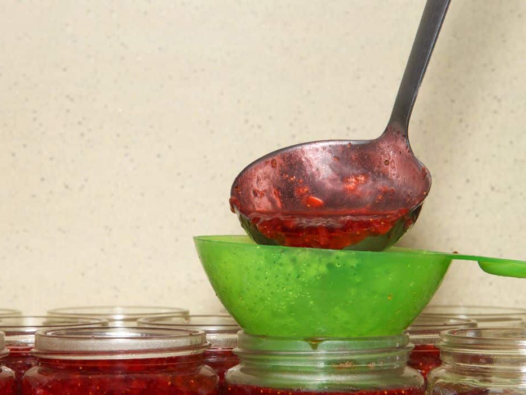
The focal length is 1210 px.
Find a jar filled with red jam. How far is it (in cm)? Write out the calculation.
Position in the image: (119, 387)
Endpoints: (22, 389), (216, 387)
Size in pixels = sqrt((216 - 22)**2 + (389 - 387)**2) = 194 px
Actual size ~ 9.2 cm
Depth = focal length * actual size / size in pixels = 1210 * 9.2 / 194 = 57.4 cm
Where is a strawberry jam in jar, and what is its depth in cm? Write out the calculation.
Position in the image: (324, 392)
Endpoints: (226, 389), (422, 394)
Size in pixels = sqrt((422 - 226)**2 + (394 - 389)**2) = 196 px
Actual size ~ 9.2 cm
Depth = focal length * actual size / size in pixels = 1210 * 9.2 / 196 = 56.8 cm
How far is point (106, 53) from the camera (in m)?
0.756
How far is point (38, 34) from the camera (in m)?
0.757
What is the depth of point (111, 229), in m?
0.755
